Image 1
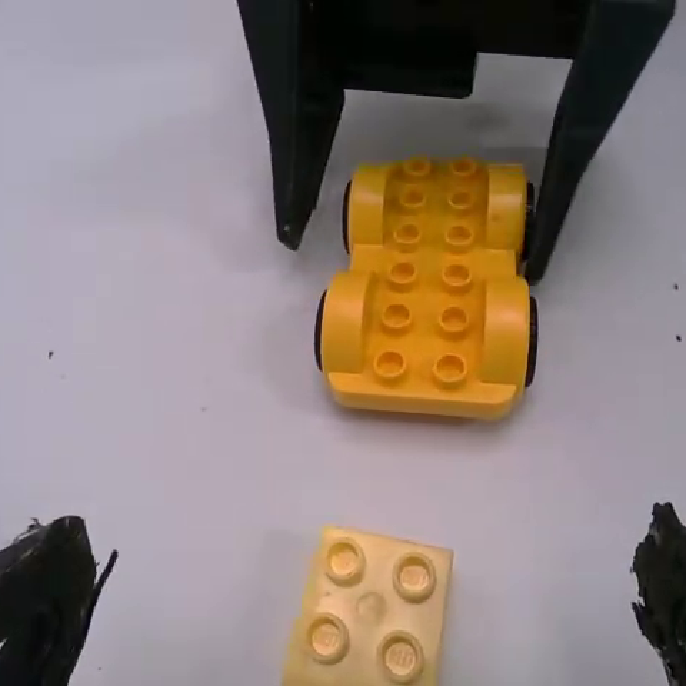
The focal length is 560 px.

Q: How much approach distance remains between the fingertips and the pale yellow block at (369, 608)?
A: roughly 15 mm
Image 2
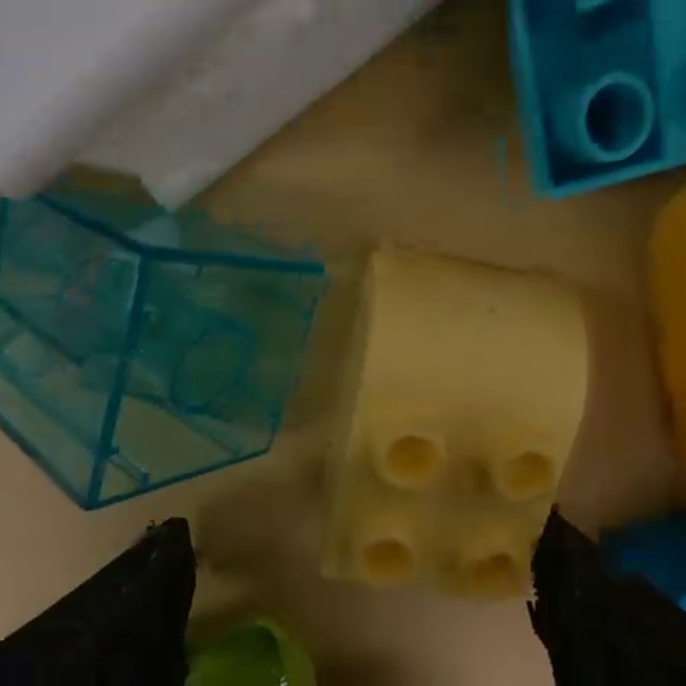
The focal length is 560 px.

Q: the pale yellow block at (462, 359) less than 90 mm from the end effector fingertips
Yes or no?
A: yes
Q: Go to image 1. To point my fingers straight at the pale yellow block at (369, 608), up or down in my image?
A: down
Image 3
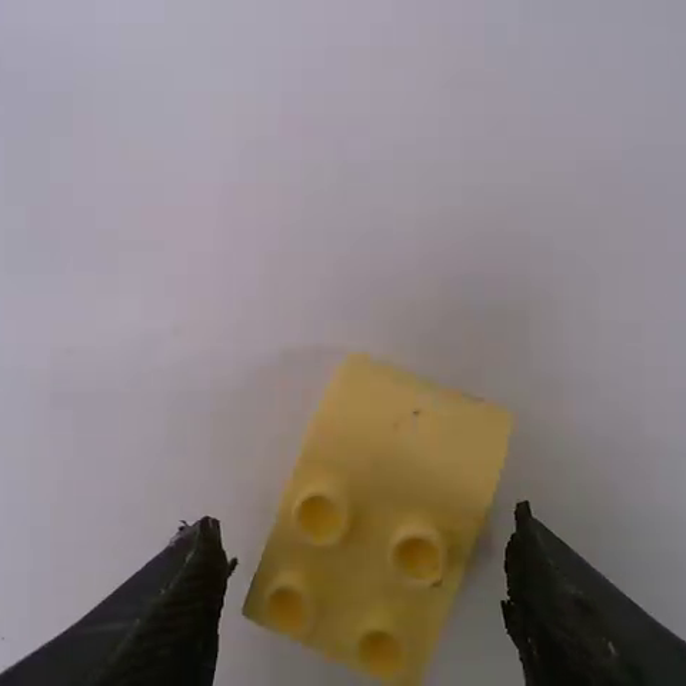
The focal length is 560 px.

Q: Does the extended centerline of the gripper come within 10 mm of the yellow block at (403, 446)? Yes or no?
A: no
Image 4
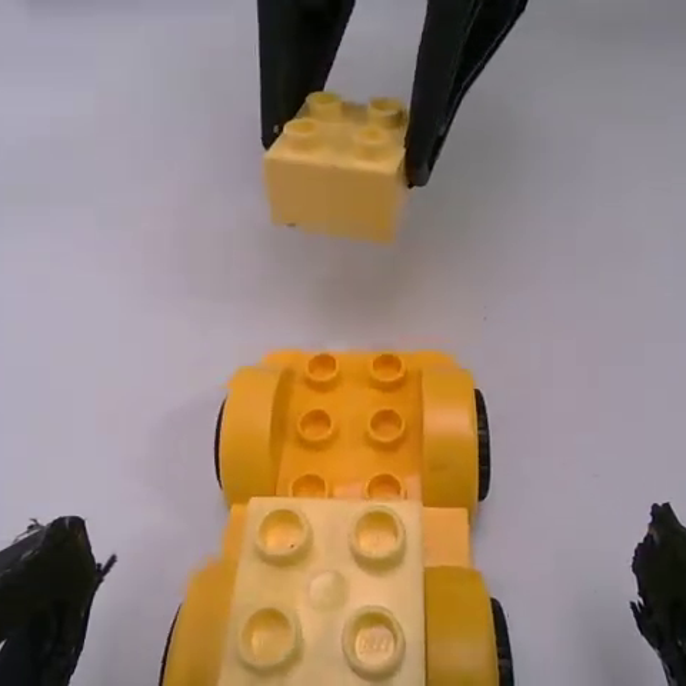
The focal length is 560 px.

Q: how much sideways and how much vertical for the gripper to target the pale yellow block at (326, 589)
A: left by 6 mm and down by 5 mm
